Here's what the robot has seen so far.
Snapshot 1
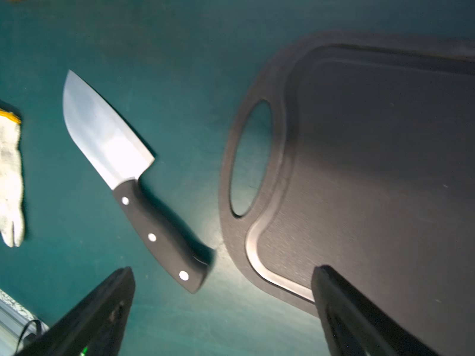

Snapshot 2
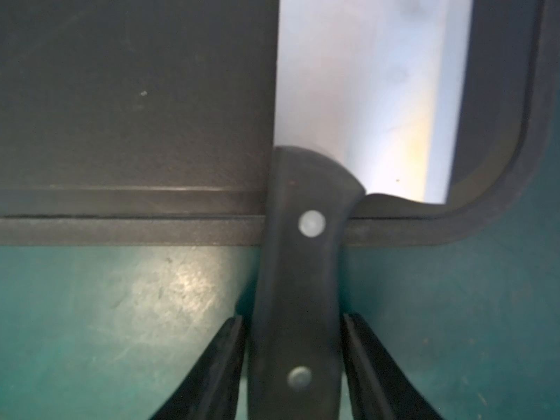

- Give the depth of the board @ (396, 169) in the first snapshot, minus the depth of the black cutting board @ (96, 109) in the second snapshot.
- 0.056 m
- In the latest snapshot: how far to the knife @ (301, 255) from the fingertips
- 0.041 m
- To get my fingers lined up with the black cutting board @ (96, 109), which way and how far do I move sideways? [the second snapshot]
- 0.072 m to the left
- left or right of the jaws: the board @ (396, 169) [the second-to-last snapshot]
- right
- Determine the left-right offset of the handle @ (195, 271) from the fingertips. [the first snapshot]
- 0.025 m to the left
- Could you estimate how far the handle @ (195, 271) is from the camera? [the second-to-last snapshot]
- 0.186 m
